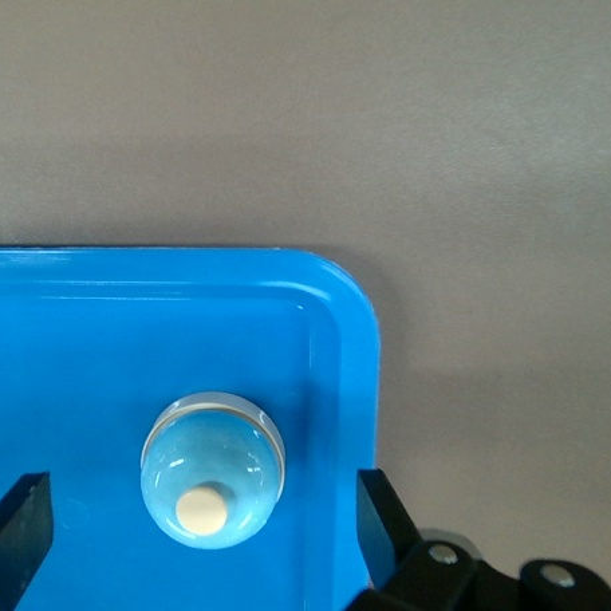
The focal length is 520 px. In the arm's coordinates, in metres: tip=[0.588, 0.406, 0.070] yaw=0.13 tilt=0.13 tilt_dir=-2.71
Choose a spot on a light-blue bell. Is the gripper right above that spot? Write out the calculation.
Light-blue bell: at (212, 470)
Spot straight below the gripper: (225, 418)
Offset right in the image ≈ -0.003 m
Offset up in the image ≈ -0.016 m
Image right, in the arm's axes = (cos(yaw), sin(yaw)) = (cos(0.13), sin(0.13)) = (0.992, 0.130)
Image up, in the arm's axes = (-sin(yaw), cos(yaw)) = (-0.130, 0.992)
Move = offset right × image right + offset up × image up = -0.003 × (0.992, 0.130) + (-0.016) × (-0.130, 0.992) = (-0.001, -0.016) m
New position = tip + move = (0.588, 0.406) + (-0.001, -0.016) = (0.587, 0.390) m
Length of the move = √((-0.001)² + (-0.016)²) = 0.016 m
Lined up (within 0.02 m)? 0.016 < 0.02, so yes
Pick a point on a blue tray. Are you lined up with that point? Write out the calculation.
Blue tray: at (7, 370)
Spot straight below the gripper: (225, 418)
Offset right in the image ≈ -0.105 m
Offset up in the image ≈ 0.012 m
Image right, in the arm's axes = (cos(yaw), sin(yaw)) = (cos(0.13), sin(0.13)) = (0.992, 0.130)
Image up, in the arm's axes = (-sin(yaw), cos(yaw)) = (-0.130, 0.992)
Move = offset right × image right + offset up × image up = -0.105 × (0.992, 0.130) + 0.012 × (-0.130, 0.992) = (-0.106, -0.002) m
New position = tip + move = (0.588, 0.406) + (-0.106, -0.002) = (0.482, 0.404) m
Length of the move = √((-0.106)² + (-0.002)²) = 0.106 m
Lined up (within 0.02 m)? 0.106 ≥ 0.02, so no
